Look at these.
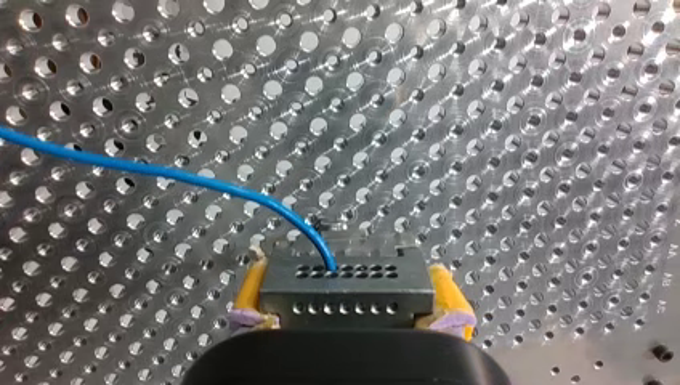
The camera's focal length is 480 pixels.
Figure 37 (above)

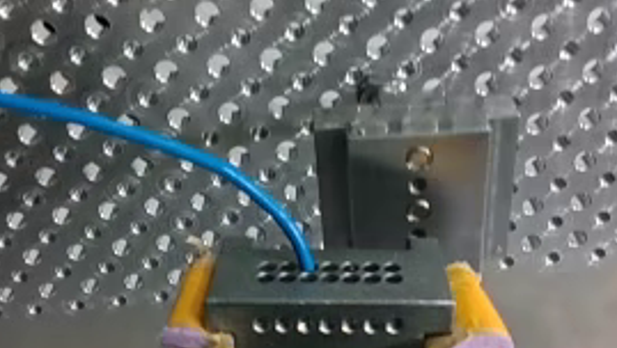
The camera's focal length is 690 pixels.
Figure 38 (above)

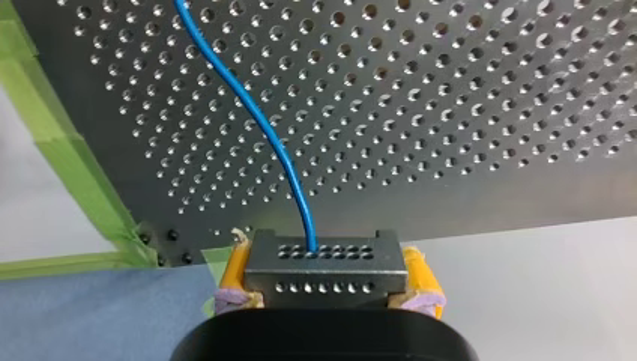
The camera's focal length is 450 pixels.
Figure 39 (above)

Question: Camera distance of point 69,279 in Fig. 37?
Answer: 264 mm

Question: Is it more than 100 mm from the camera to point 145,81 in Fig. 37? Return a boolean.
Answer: true

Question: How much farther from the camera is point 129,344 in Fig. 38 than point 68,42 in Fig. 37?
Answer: 123 mm

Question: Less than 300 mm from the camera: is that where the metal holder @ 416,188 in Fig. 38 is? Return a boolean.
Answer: true

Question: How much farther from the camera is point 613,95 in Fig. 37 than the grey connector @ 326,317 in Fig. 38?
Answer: 137 mm

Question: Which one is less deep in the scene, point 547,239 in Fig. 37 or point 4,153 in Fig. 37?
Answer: point 4,153 in Fig. 37

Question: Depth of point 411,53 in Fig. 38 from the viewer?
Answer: 259 mm

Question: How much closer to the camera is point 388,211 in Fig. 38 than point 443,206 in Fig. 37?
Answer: 110 mm

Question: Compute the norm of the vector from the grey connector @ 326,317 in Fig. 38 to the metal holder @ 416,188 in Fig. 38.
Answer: 50 mm

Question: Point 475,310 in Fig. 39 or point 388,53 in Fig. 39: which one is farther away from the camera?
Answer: point 475,310 in Fig. 39

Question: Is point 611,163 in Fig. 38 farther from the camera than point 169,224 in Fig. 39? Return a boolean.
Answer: false

